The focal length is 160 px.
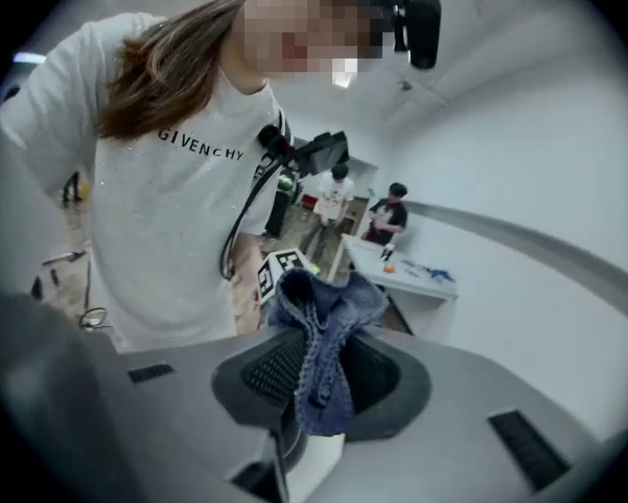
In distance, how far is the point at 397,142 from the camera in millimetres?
2600

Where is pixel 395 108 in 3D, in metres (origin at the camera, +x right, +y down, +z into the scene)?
(1.551, -2.757, 2.155)

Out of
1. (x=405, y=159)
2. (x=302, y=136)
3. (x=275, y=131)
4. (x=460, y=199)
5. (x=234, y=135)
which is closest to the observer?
(x=234, y=135)

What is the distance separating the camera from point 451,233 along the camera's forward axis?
1.30 m

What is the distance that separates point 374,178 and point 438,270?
2811mm

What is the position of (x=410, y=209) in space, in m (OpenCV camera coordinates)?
(1.461, -0.631, 2.120)

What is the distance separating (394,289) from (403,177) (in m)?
1.81

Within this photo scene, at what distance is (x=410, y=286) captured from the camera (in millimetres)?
1048

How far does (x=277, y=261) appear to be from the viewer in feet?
0.82

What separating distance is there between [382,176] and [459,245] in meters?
2.41

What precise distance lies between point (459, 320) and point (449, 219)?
3.412 feet

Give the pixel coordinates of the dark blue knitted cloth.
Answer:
[322, 357]

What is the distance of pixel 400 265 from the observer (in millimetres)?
1408

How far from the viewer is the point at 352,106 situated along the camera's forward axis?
2449 millimetres

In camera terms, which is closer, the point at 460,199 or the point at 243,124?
the point at 243,124

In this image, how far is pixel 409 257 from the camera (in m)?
1.78

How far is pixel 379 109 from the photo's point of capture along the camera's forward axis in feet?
7.77

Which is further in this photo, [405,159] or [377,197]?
[377,197]
